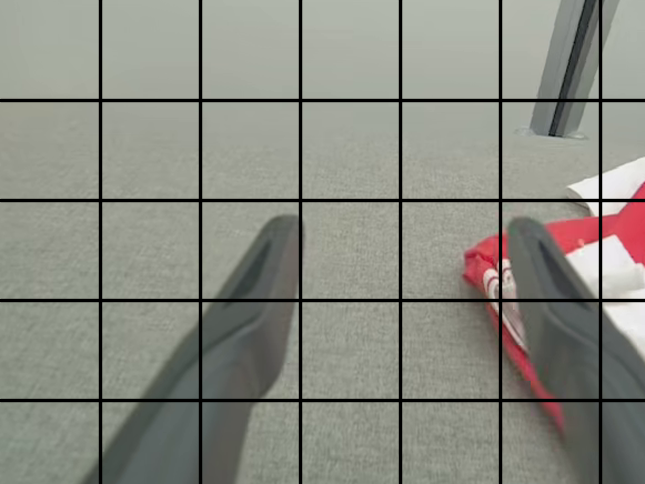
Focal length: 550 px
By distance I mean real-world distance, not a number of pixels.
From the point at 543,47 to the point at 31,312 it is 24.4 inches.
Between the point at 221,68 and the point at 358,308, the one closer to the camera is the point at 358,308.
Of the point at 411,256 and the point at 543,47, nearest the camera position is the point at 411,256.
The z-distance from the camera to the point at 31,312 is 10.0 inches.
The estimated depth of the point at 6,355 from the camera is 9.3 inches.
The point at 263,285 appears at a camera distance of 3.4 inches.
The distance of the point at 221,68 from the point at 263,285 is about 27.2 inches.
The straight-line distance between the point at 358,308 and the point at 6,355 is 5.5 inches.
